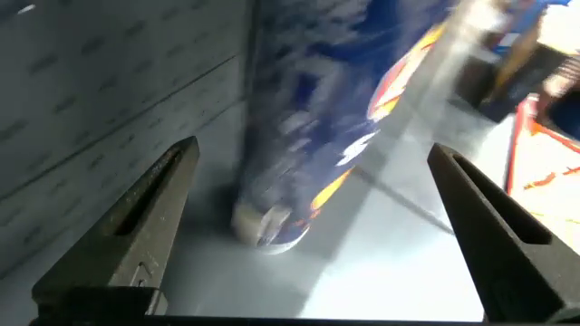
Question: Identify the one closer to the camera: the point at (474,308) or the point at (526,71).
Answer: the point at (474,308)

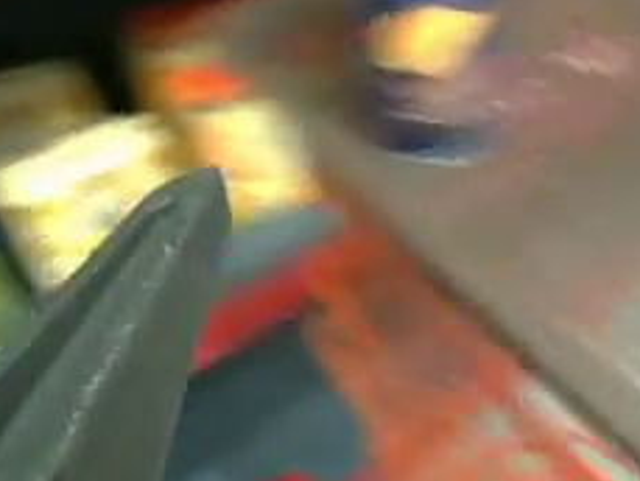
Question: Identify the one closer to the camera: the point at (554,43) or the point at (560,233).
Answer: the point at (560,233)

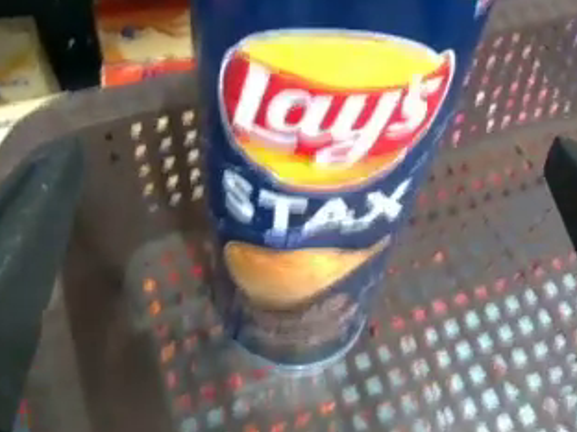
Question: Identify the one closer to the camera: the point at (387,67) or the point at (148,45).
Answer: the point at (387,67)

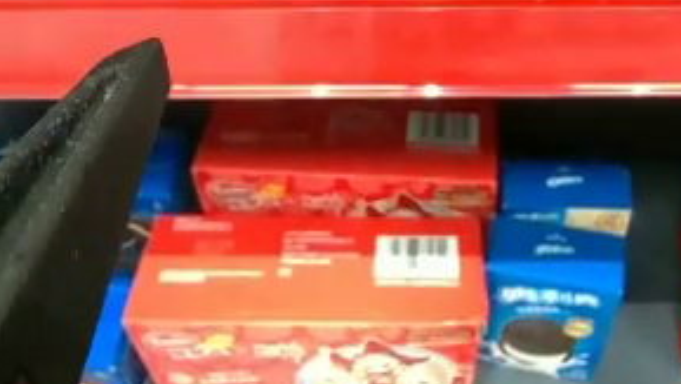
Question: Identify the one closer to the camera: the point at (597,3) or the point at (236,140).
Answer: the point at (597,3)

